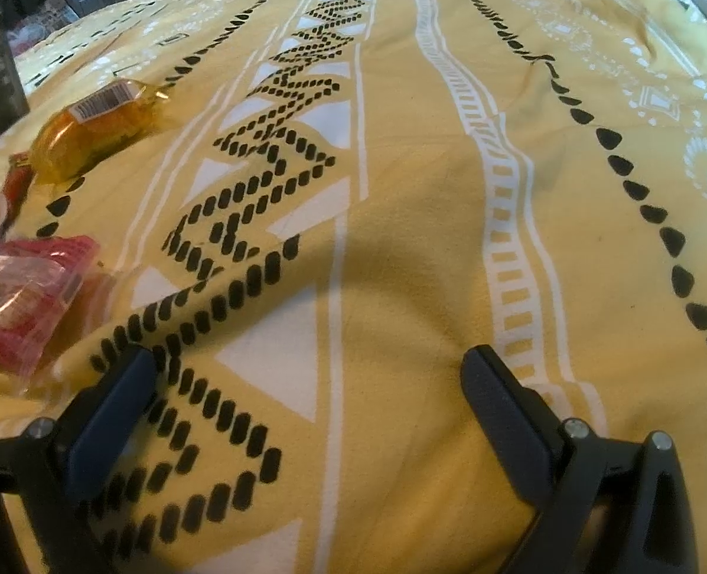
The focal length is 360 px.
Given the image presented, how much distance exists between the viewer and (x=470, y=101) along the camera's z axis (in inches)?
7.43

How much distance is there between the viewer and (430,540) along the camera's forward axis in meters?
0.07

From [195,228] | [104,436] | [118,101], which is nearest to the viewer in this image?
[104,436]

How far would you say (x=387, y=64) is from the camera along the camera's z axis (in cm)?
22.7

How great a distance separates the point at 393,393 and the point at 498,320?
0.136 feet

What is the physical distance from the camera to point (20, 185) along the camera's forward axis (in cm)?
17.3

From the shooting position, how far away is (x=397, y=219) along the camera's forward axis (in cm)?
12.2

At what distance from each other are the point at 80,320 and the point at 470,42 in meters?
0.35

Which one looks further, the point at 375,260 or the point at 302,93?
the point at 302,93

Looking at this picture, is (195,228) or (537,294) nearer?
(537,294)

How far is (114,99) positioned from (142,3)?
0.87 m

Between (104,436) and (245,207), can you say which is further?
(245,207)

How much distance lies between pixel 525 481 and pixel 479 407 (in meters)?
0.03

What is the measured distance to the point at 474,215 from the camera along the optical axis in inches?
5.18

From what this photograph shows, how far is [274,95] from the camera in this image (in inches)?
8.18

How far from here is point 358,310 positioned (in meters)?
0.11

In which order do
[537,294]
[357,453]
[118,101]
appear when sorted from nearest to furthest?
[357,453] < [537,294] < [118,101]

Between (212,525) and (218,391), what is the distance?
40mm

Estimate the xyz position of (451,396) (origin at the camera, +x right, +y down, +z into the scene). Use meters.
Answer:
(0.028, 0.031, 0.097)

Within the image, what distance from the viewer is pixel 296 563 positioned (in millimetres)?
67

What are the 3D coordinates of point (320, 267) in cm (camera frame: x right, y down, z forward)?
(-1.1, -0.6, 11.6)

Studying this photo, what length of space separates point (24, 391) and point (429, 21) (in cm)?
43.6

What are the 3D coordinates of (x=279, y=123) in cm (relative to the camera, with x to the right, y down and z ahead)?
(-4.0, -9.1, 18.5)
